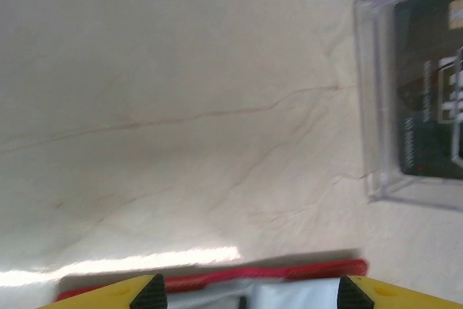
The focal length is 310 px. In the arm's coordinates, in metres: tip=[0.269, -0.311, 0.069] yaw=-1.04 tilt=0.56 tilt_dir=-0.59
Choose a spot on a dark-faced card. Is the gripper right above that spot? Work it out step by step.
Dark-faced card: at (445, 86)
Spot straight below the gripper: (194, 233)
Gap right in the image ≈ 0.107 m
Gap up in the image ≈ 0.062 m
Image right, in the arm's axes = (cos(yaw), sin(yaw)) = (cos(-1.04), sin(-1.04)) = (0.506, -0.862)
Image up, in the arm's axes = (-sin(yaw), cos(yaw)) = (0.862, 0.506)
Move = gap right * image right + gap up * image up = 0.107 * (0.506, -0.862) + 0.062 * (0.862, 0.506) = (0.108, -0.061) m
Target = tip + move = (0.269, -0.311) + (0.108, -0.061) = (0.377, -0.372) m
Length of the move = sqrt(0.108^2 + (-0.061)^2) = 0.124 m
Lined up (within 0.02 m)? 0.124 >= 0.02, so no
